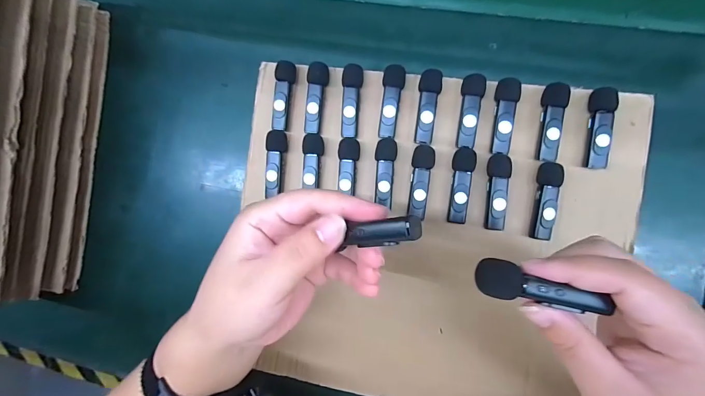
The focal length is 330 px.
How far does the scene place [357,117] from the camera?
307mm

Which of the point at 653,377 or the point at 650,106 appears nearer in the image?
the point at 653,377

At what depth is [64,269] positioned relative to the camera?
34.0 centimetres

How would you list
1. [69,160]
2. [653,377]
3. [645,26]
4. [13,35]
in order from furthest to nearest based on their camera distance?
[69,160]
[645,26]
[13,35]
[653,377]

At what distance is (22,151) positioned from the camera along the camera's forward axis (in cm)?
28.3

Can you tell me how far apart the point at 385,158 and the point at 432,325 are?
156 millimetres

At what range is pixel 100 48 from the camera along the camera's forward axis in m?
0.341

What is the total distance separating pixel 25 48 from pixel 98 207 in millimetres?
158

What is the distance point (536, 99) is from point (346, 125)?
0.545ft

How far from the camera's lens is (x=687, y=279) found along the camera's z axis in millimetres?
270

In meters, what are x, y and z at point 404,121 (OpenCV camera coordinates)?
(0.049, -0.071, 0.308)

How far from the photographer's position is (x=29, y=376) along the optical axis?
123.5 centimetres

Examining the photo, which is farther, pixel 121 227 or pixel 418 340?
pixel 121 227

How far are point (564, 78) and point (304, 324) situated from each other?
318 mm

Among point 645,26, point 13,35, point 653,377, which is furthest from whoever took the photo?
point 645,26

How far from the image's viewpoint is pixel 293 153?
320 mm

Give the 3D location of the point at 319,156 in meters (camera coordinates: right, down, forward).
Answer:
(-0.031, -0.039, 0.305)

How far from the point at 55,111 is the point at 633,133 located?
0.513 m

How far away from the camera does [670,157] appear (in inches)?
10.51

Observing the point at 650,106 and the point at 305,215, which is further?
the point at 650,106

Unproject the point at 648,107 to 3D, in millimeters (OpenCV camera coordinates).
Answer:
(244, -75, 272)

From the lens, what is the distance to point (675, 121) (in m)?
0.268

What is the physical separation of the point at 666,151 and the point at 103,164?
528 millimetres
